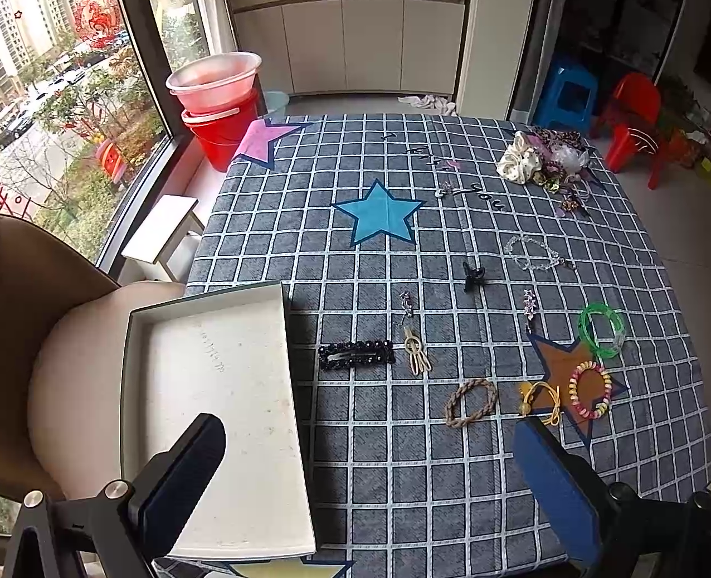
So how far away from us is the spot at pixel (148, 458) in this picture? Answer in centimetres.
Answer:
30.7 centimetres
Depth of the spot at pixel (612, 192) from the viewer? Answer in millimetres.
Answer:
526 millimetres
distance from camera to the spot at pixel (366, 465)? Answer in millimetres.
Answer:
310 millimetres
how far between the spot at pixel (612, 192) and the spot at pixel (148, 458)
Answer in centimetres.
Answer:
87.0 centimetres
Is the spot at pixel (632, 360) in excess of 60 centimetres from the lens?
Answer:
No
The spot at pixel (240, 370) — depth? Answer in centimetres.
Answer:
36.3 centimetres
